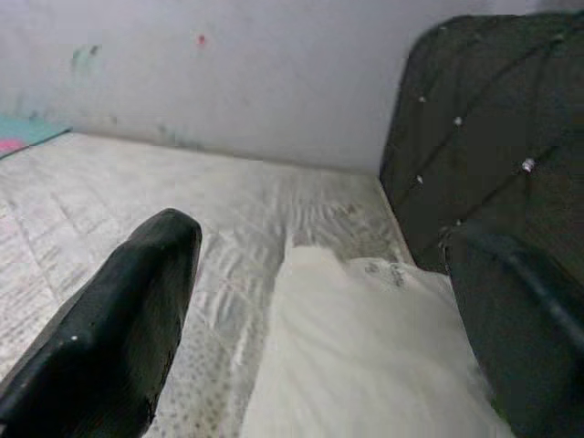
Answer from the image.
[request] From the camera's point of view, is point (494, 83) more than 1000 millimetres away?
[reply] no
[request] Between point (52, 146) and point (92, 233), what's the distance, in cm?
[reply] 60.6
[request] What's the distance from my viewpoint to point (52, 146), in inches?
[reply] 49.3
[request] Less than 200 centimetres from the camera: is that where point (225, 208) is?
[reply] yes
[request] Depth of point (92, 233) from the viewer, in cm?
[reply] 84.6
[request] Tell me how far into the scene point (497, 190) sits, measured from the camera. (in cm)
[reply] 60.9
